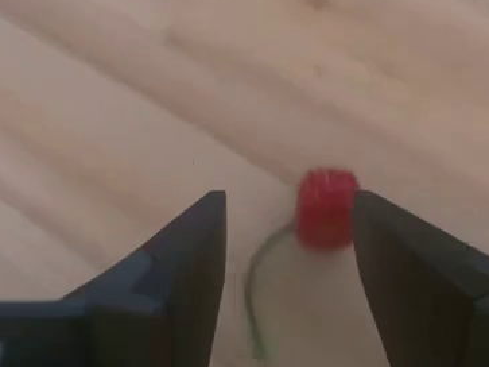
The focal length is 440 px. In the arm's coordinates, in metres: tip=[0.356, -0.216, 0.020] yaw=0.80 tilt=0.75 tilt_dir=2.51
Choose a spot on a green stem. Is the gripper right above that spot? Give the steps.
Green stem: pixel (251, 289)
Spot straight below the gripper: (299, 220)
Error right in the image: about -0.016 m
Error up in the image: about -0.020 m
Image right, in the arm's axes = (cos(yaw), sin(yaw)) = (cos(0.80), sin(0.80)) = (0.697, 0.717)
Image up, in the arm's axes = (-sin(yaw), cos(yaw)) = (-0.717, 0.697)
Move = error right * image right + error up * image up = -0.016 * (0.697, 0.717) + (-0.020) * (-0.717, 0.697) = (0.003, -0.025) m
Goal = tip + move = (0.356, -0.216) + (0.003, -0.025) = (0.359, -0.241) m
Distance to move = sqrt(0.003^2 + (-0.025)^2) = 0.025 m
Lined up (within 0.02 m)? 0.025 >= 0.02, so no
